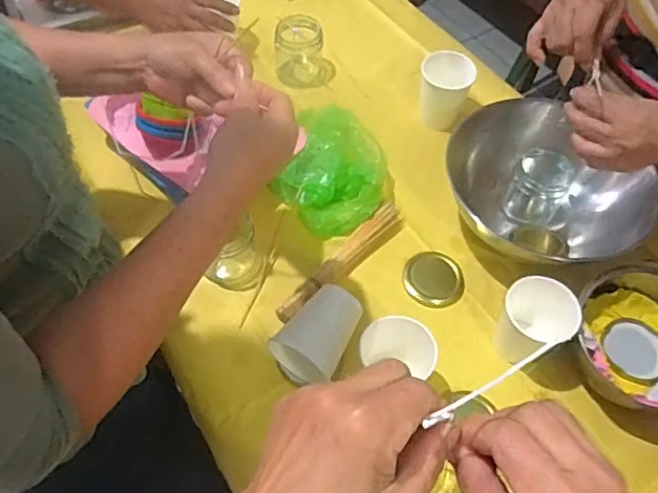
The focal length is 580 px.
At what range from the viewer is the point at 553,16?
588 mm

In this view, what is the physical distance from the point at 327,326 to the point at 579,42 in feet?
1.223

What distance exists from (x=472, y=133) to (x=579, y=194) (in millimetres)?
143

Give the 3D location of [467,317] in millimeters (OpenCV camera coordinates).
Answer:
(158, 81, 668)

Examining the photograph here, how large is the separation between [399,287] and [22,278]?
406 mm

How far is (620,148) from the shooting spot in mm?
571

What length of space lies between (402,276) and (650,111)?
30.1cm

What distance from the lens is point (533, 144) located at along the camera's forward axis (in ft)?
2.153

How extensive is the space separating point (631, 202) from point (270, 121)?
0.438 m

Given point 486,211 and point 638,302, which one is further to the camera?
point 486,211

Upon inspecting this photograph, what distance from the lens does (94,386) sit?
0.349 m

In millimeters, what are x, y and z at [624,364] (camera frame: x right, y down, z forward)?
(317, 126, 629)

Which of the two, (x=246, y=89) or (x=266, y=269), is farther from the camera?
(x=266, y=269)

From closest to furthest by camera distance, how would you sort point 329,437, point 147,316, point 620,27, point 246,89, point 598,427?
point 329,437 < point 147,316 < point 246,89 < point 598,427 < point 620,27

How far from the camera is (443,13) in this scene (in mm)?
1795

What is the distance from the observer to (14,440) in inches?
12.24

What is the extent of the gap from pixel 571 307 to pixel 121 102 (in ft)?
1.940

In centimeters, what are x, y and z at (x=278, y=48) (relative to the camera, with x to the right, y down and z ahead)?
(-7.0, -27.3, 80.4)

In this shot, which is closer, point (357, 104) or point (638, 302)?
point (638, 302)

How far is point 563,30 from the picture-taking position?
57.7 centimetres

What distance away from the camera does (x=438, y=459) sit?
11.13 inches

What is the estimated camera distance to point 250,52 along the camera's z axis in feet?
2.807

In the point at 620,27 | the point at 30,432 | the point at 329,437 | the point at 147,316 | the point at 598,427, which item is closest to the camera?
the point at 329,437
